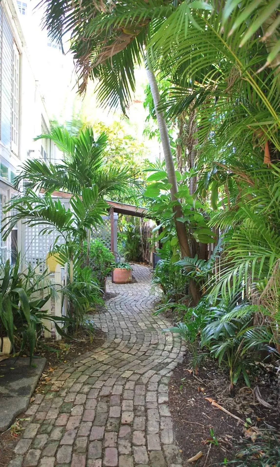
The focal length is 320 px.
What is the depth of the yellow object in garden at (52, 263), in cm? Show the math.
Endpoints: (53, 254), (53, 273)
Actual size ≈ 27.7 cm
Size in the image = 273 - 254 = 19 px
Depth = focal length × actual size / size in the image = 320 × 27.7 / 19 = 466.5 cm
